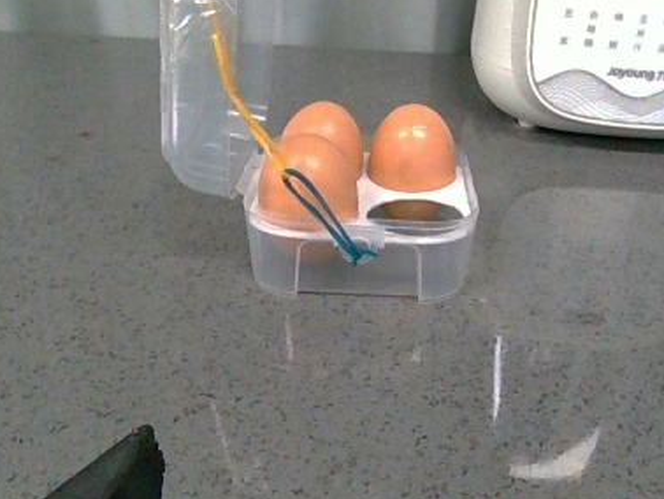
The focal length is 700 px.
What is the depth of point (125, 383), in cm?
24.8
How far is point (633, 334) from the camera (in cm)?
29.1
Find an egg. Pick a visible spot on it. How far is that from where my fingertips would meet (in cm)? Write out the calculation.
Where the fingertips would meet: pixel (445, 453), depth ≈ 10.2 cm
Egg: pixel (327, 120), depth ≈ 31.9 cm
Ahead = object depth - fingertip depth = 31.9 - 10.2 = 21.7 cm
Right of the fingertips ≈ -3.5 cm
Down from the fingertips ≈ -10.6 cm
Distance = sqrt(ahead^2 + right^2 + down^2) = sqrt(21.7^2 + (-3.5)^2 + (-10.6)^2) = 24.4 cm
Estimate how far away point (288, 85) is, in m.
0.594
